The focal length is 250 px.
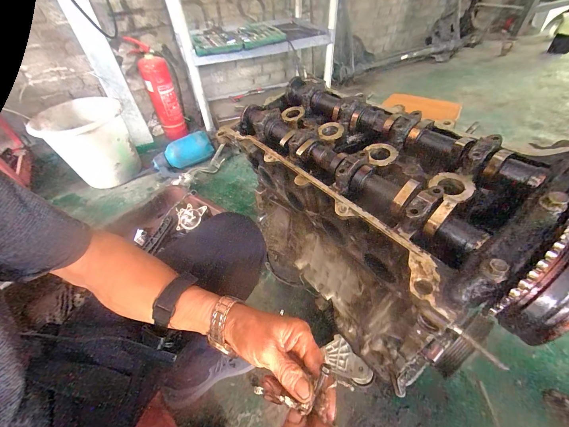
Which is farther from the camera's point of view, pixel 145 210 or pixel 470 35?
pixel 470 35

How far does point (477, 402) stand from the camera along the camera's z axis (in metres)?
0.526

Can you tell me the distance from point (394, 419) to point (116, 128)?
1.289m

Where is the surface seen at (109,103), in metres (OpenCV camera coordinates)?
(-0.751, -0.471, 1.057)

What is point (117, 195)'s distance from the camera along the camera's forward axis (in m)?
1.098

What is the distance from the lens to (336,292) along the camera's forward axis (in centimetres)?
51.1

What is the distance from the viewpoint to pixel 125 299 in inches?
11.77

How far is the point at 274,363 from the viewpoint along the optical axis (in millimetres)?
236

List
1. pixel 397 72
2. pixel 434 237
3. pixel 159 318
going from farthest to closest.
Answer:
pixel 397 72 → pixel 159 318 → pixel 434 237

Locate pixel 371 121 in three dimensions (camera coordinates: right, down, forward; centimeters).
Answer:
(12.0, -12.8, 34.0)

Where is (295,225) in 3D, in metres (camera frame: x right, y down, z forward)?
(0.025, 0.027, 0.553)

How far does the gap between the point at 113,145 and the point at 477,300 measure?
1.192 m

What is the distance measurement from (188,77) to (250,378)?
4.268ft

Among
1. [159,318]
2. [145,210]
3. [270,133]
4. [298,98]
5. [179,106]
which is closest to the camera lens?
[159,318]

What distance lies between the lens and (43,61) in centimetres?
103.2

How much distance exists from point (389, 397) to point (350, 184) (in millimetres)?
542

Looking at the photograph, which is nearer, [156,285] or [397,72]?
[156,285]

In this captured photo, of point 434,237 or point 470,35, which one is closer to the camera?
point 434,237

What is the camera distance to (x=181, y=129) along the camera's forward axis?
139.4 centimetres

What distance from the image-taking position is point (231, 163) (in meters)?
1.242

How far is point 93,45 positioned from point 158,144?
1.519 ft

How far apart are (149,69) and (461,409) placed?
1.628 metres

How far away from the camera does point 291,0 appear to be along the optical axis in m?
1.340
